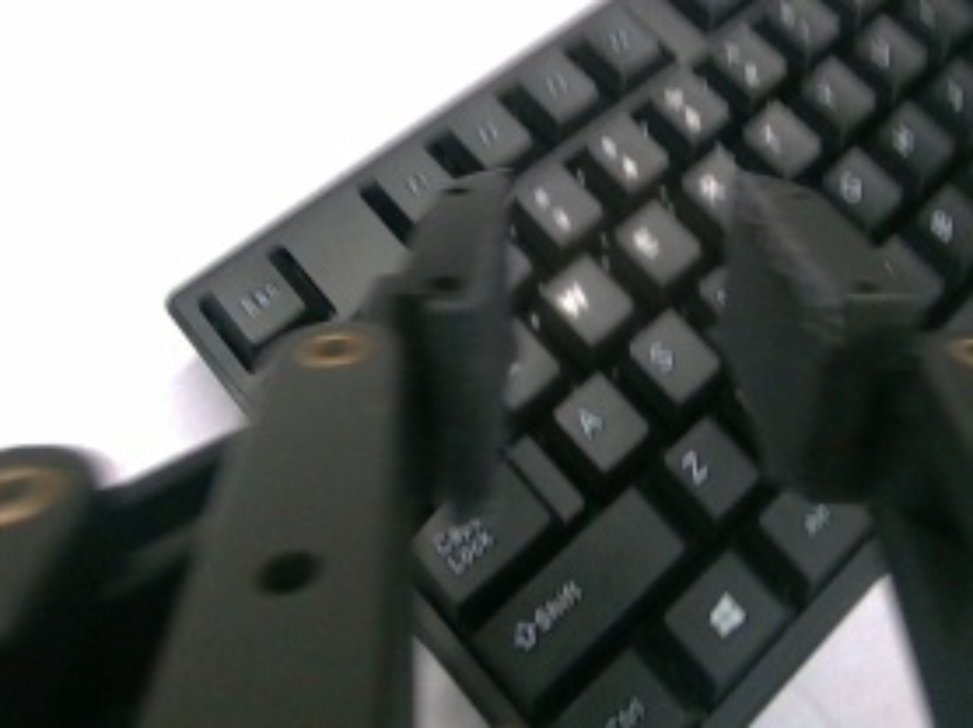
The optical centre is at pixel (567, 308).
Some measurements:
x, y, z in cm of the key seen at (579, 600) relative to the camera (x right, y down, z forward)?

(0.2, 4.9, 12.8)

